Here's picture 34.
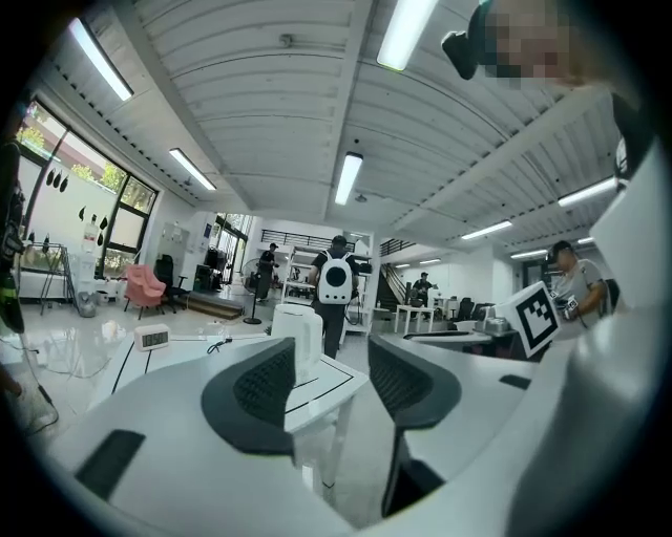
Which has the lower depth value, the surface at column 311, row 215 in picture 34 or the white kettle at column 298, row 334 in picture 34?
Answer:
The white kettle at column 298, row 334 in picture 34.
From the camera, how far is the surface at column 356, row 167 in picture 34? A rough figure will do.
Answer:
1.7 m.
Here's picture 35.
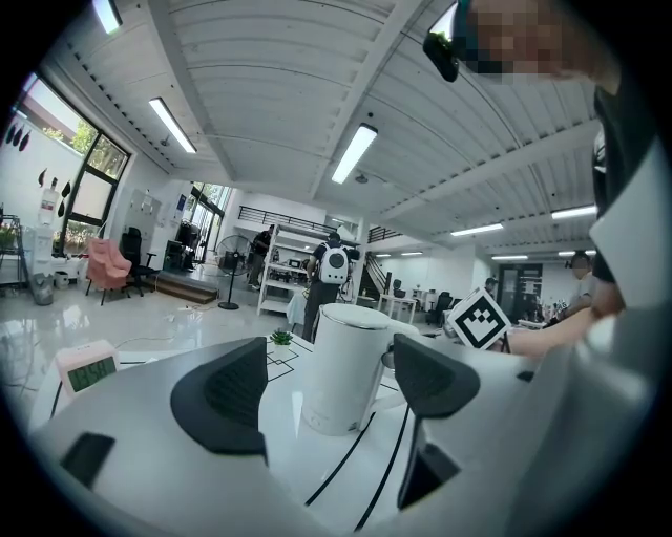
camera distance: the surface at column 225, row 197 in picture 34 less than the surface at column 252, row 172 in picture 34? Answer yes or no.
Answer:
No.
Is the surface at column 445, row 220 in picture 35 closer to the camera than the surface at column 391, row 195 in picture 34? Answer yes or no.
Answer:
No.
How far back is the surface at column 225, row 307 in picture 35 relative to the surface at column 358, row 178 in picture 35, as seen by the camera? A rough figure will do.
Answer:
0.4 m.
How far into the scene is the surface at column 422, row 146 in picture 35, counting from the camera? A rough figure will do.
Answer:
1.6 m.
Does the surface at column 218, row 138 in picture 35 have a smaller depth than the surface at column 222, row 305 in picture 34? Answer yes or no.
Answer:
Yes.
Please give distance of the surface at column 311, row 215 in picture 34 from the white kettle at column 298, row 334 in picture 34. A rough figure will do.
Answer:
3.8 m.
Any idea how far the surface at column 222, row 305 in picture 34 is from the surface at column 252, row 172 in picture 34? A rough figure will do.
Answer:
2.9 m.
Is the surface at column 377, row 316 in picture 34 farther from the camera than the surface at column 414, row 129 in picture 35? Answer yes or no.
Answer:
Yes.
